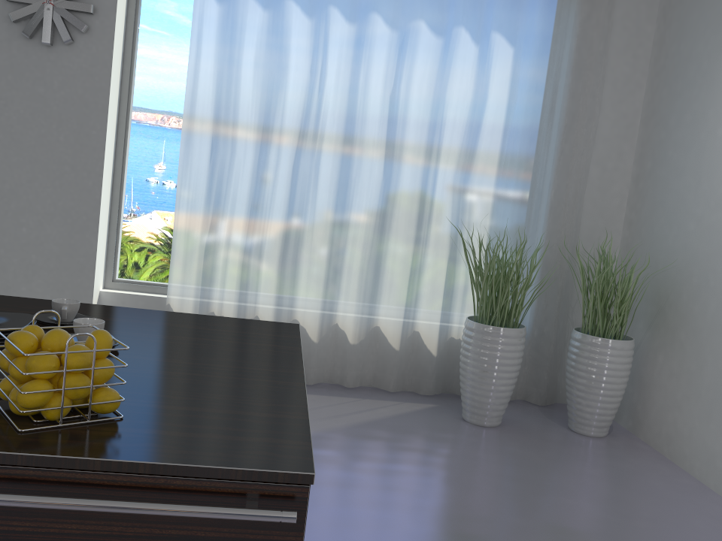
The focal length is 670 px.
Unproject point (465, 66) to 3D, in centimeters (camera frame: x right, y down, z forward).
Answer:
(70, -138, 449)

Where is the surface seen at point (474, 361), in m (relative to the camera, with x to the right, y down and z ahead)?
(0.70, 0.56, 4.13)

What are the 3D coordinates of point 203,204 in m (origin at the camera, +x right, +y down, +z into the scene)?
(-1.03, -0.44, 4.38)

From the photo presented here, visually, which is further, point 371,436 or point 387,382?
point 387,382

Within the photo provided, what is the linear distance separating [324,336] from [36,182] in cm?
209

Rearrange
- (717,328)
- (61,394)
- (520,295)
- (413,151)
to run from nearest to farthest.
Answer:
(61,394), (717,328), (520,295), (413,151)

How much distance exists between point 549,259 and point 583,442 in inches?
51.3

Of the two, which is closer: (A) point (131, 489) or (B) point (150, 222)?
(A) point (131, 489)

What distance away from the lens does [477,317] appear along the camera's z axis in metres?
4.40

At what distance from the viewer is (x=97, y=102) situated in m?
4.19

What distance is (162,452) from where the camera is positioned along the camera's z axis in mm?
1160

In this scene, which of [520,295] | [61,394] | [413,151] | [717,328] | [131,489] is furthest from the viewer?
[413,151]

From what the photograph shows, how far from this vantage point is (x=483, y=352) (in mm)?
4086

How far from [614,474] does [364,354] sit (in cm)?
178

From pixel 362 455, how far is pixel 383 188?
1.84m

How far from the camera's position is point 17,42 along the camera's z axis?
4.09 metres

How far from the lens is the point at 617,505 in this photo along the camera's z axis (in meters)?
3.25

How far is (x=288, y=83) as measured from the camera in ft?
14.5

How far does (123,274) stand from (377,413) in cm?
199

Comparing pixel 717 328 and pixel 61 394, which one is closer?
pixel 61 394

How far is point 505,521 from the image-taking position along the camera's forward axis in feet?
9.63

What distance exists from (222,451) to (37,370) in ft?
1.19

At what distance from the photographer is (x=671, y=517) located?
126 inches
